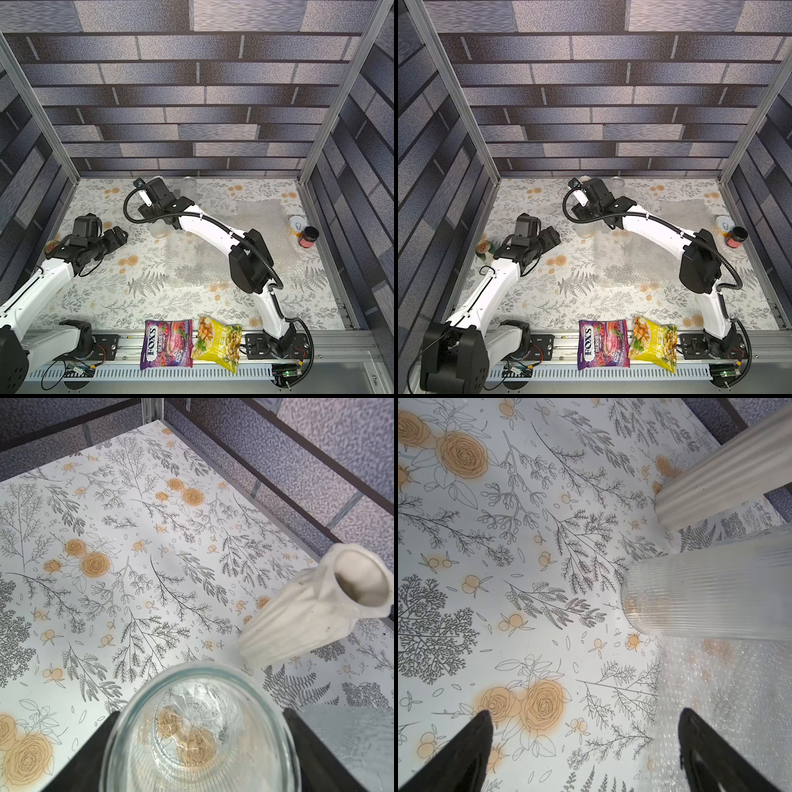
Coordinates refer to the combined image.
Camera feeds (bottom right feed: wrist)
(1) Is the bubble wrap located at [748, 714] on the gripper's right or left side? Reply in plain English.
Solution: The lateral correction needed for the bubble wrap located at [748, 714] is to the right.
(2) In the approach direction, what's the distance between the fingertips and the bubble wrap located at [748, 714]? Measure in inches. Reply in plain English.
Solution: The axial distance from the jaws to the bubble wrap located at [748, 714] is 6.7in.
